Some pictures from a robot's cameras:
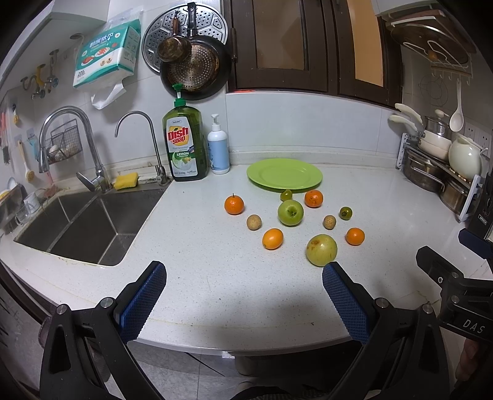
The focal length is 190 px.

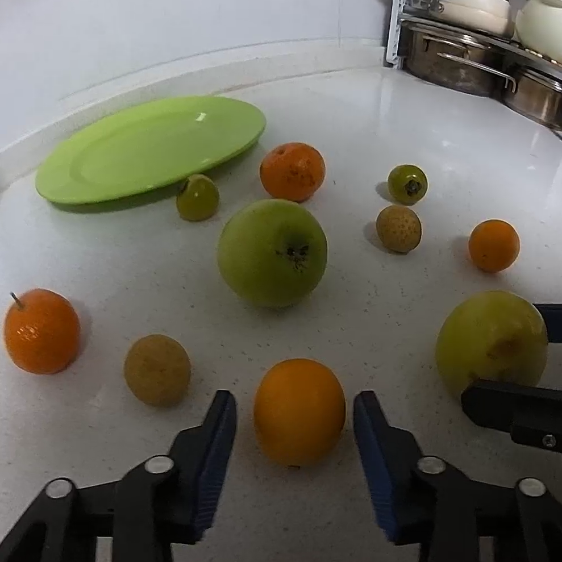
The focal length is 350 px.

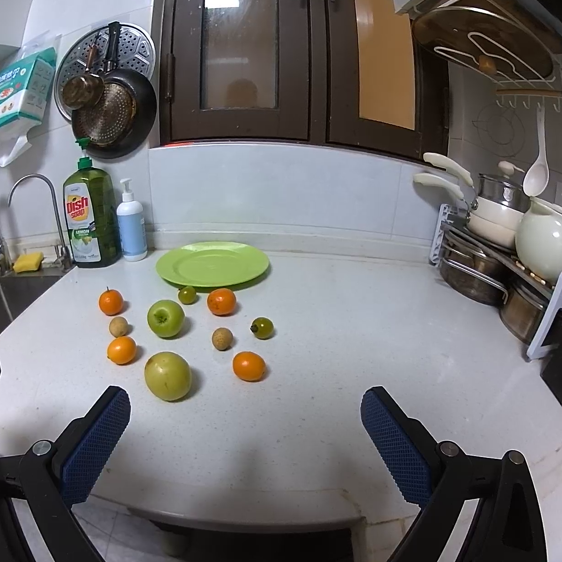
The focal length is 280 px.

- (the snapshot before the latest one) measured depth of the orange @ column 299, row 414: 10.6 centimeters
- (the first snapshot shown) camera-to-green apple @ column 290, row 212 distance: 34.0 centimeters
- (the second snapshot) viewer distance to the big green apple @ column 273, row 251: 13.8 centimeters
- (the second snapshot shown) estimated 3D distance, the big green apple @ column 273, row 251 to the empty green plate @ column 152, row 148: 22.8 centimeters
